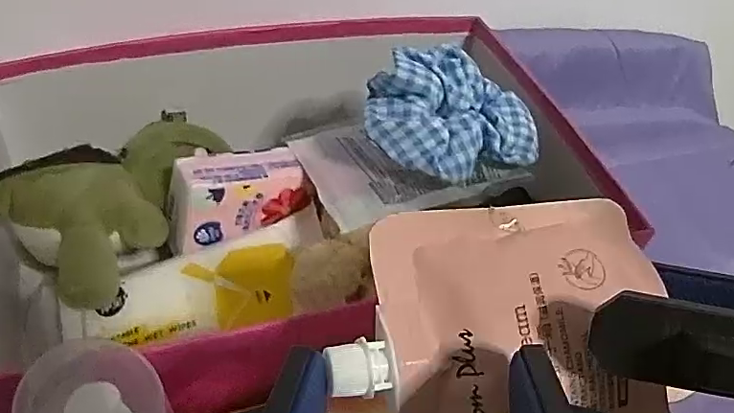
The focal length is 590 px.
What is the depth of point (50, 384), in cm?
11.9
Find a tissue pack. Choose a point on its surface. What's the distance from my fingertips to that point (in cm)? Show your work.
Where the fingertips would meet: pixel (419, 356), depth: about 13.1 cm
Tissue pack: pixel (241, 203), depth: about 24.2 cm
Forward = object depth - fingertip depth = 24.2 - 13.1 = 11.1 cm
Right of the fingertips: about -7.5 cm
Down from the fingertips: about -3.4 cm
Total distance = sqrt(forward^2 + right^2 + down^2) = sqrt(11.1^2 + (-7.5)^2 + (-3.4)^2) = 13.8 cm
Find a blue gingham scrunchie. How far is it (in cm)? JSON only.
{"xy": [452, 112], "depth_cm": 24.6}
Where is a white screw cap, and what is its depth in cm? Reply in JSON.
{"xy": [358, 368], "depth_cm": 12.5}
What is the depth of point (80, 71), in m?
0.25
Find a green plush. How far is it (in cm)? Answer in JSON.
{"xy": [83, 208], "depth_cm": 21.7}
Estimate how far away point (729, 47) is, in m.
0.59
